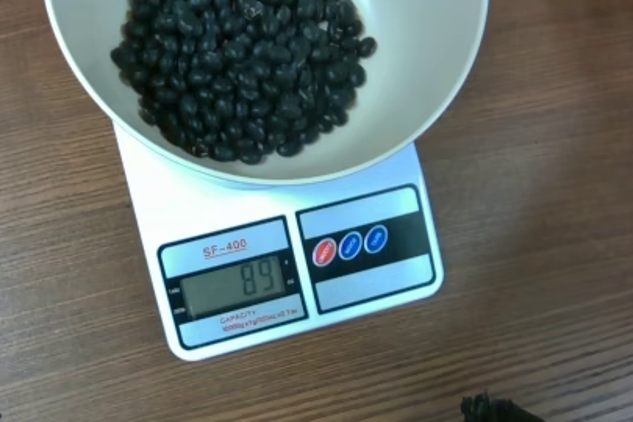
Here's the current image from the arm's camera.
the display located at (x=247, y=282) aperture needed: 2.0 cm
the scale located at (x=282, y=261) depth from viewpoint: 26.3 cm
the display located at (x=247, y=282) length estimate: 5.1 cm
